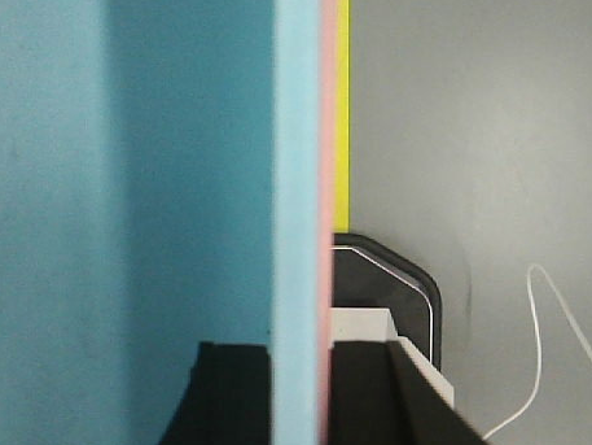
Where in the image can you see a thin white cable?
(579, 337)

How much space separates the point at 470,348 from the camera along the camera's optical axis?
109.1 centimetres

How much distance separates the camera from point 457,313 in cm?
107.3

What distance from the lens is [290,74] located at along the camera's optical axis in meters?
0.083

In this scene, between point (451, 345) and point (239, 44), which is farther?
point (451, 345)

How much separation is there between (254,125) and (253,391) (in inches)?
4.66

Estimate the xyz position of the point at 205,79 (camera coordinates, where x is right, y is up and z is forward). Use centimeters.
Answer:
(-3.0, 4.7, 20.9)

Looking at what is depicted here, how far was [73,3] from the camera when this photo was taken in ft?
0.672

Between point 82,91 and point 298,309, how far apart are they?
15.1cm

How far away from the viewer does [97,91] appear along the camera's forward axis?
20.8cm

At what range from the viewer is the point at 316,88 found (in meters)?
0.083

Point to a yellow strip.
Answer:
(342,78)

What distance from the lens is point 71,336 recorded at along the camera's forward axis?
0.702 feet

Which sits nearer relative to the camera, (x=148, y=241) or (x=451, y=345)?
(x=148, y=241)

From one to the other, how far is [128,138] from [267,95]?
4.8 cm

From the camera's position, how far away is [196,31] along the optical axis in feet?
0.681

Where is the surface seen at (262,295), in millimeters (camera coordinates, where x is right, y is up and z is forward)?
(-11, -24, 211)

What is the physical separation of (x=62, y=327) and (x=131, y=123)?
7.0 centimetres

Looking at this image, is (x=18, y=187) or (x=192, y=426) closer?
(x=192, y=426)
